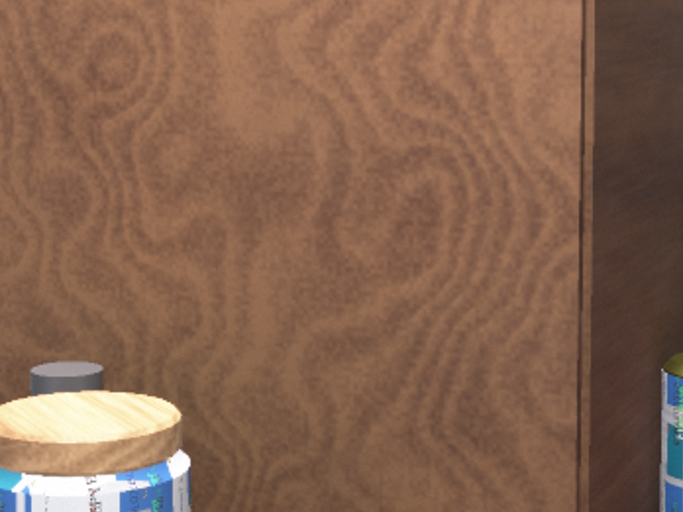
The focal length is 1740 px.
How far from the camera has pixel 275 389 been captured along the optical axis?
0.746m

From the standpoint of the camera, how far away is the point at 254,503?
29.85 inches

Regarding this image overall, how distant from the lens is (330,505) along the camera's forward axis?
74.4cm

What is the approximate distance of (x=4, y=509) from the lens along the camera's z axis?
623 millimetres

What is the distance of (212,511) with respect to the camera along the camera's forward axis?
767mm

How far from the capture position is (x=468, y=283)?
0.705m

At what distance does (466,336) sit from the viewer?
709 millimetres

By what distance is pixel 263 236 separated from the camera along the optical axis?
739 millimetres
